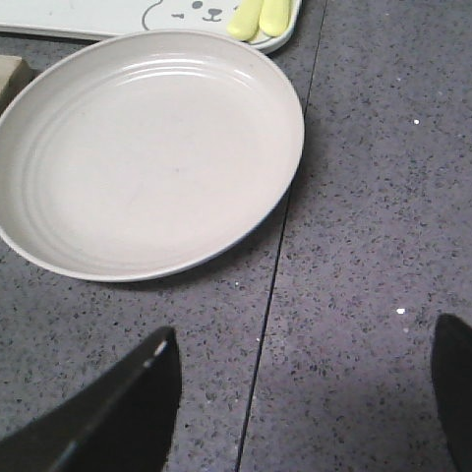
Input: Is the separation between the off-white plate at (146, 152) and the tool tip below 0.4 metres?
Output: Yes
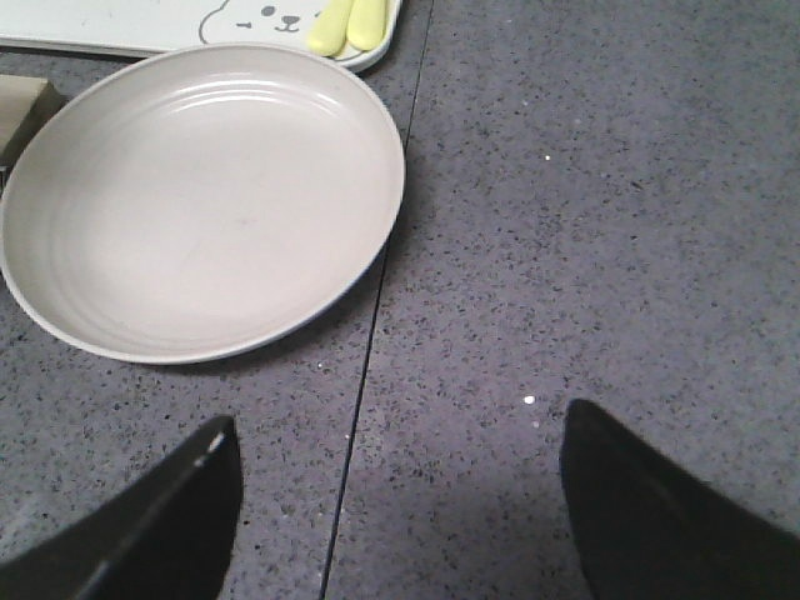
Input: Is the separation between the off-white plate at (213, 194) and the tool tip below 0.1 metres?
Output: No
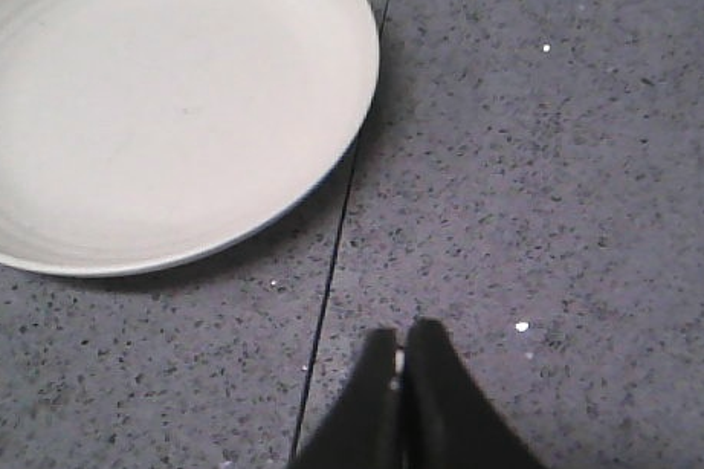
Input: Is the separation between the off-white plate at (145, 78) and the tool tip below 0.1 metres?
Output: No
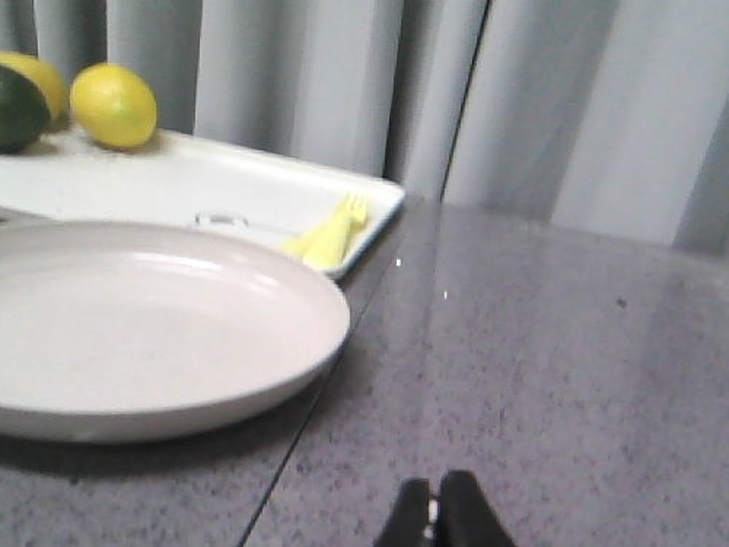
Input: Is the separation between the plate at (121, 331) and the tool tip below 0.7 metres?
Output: Yes
